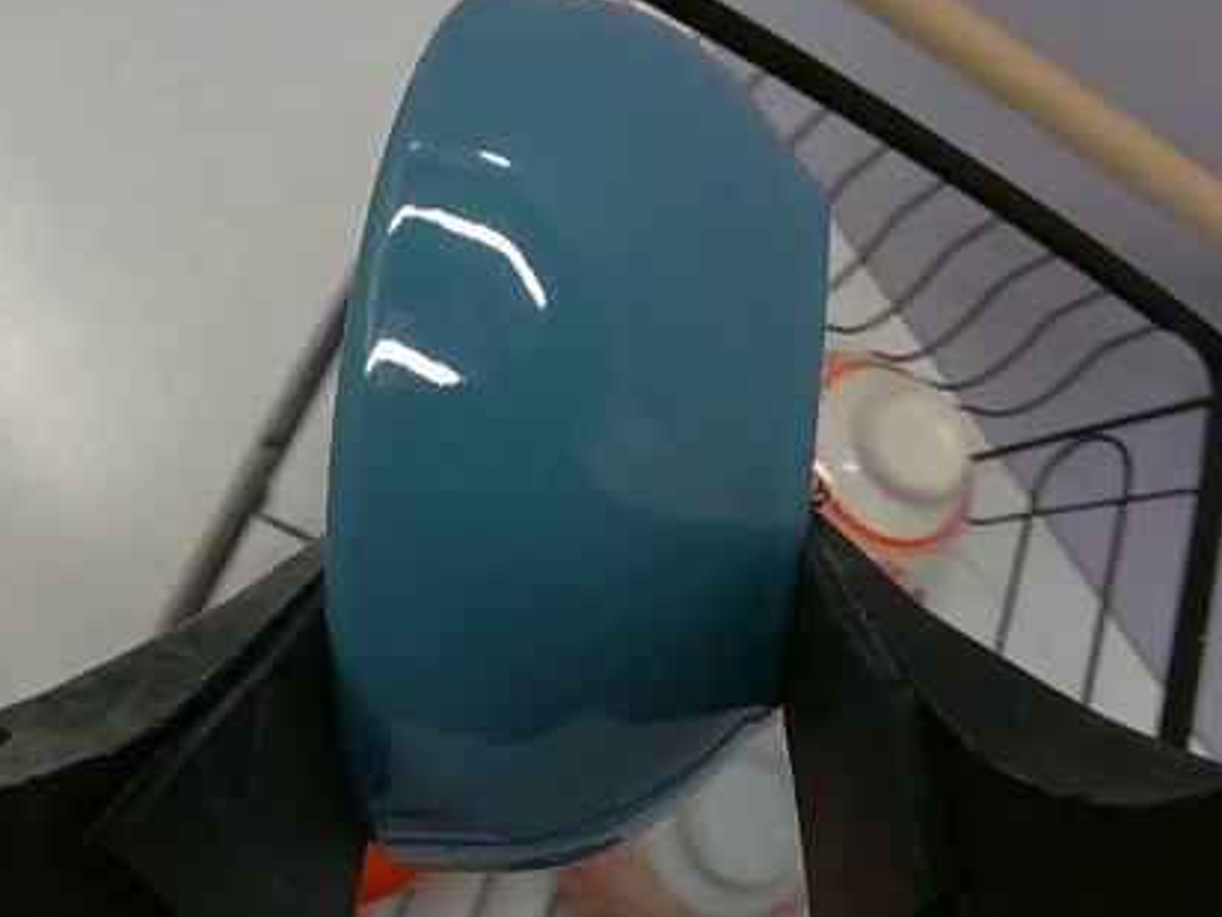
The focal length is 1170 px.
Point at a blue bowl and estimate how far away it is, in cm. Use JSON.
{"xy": [576, 396], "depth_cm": 10.7}
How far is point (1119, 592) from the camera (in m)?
0.56
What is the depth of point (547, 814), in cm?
11.9
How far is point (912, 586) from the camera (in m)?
0.53
